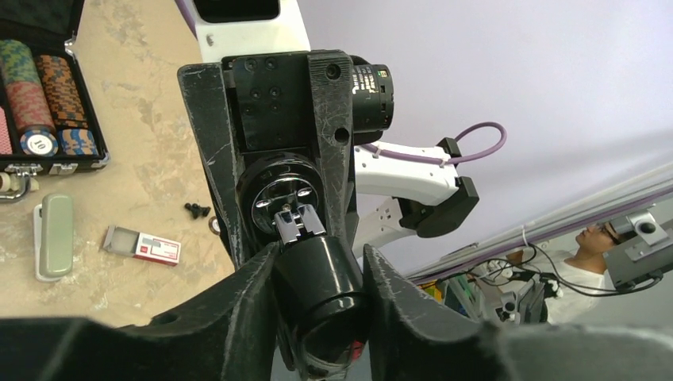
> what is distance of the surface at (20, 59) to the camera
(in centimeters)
47.0
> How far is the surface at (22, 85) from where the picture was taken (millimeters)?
458
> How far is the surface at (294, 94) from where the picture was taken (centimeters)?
18.5
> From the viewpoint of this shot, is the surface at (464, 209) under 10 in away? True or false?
False
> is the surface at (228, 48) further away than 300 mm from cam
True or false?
False
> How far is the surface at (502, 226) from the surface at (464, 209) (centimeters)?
46.8
